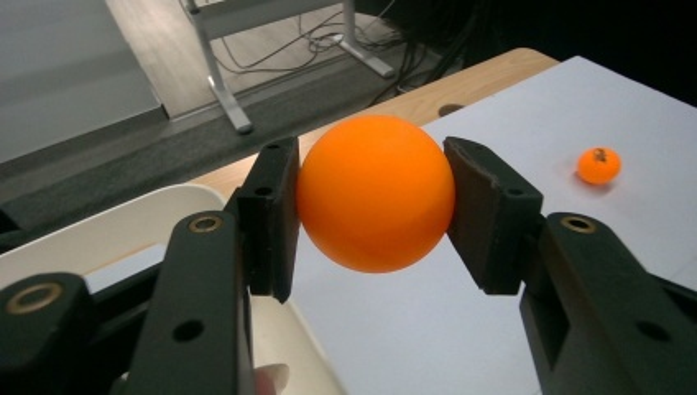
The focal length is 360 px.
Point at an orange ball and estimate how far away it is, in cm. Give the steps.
Location: (599, 167)
Endpoints: (599, 147), (599, 183)
Size in pixels = 183 - 147 = 36 px
Actual size ~ 3.9 cm
Distance from the camera = focal length * actual size / size in pixels = 360 * 3.9 / 36 = 39.0 cm
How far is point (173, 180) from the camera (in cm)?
143.1
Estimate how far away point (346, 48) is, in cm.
207.2
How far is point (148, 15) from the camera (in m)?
2.60
